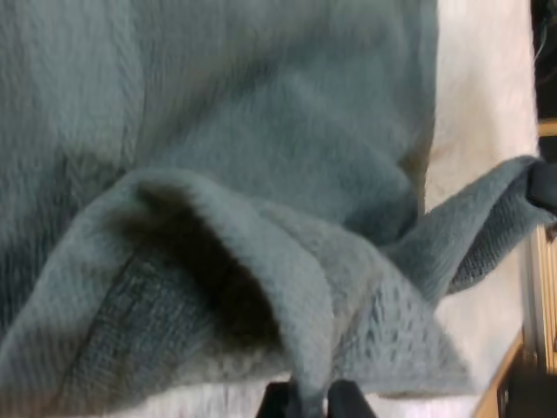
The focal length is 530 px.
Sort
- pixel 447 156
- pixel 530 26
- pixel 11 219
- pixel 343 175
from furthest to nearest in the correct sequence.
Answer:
pixel 530 26 → pixel 447 156 → pixel 343 175 → pixel 11 219

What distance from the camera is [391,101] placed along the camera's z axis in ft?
0.562

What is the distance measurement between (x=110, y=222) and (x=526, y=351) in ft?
1.551

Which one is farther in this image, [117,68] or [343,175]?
[343,175]

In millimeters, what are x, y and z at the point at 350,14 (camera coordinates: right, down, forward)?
(16, -58, 152)

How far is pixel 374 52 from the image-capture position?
162mm

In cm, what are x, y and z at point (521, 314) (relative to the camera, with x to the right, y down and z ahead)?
(20.1, 8.5, 47.1)

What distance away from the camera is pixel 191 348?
10.2cm

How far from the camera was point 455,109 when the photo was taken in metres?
0.330

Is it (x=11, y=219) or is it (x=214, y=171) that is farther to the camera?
(x=214, y=171)

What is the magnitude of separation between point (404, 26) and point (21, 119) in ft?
0.432

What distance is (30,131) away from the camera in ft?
0.286

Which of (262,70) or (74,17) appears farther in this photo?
(262,70)

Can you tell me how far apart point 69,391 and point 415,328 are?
6.3cm

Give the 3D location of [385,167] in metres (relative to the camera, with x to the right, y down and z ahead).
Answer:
(0.027, -0.015, 0.156)

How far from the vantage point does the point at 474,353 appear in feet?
1.252

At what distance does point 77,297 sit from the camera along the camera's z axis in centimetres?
8.9

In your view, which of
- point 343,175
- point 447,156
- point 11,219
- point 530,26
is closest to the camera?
point 11,219

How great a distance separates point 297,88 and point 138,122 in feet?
0.151

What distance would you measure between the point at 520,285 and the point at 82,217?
0.444m

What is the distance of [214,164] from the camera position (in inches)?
4.59

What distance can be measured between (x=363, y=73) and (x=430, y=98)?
0.164 feet

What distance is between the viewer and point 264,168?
0.128 m
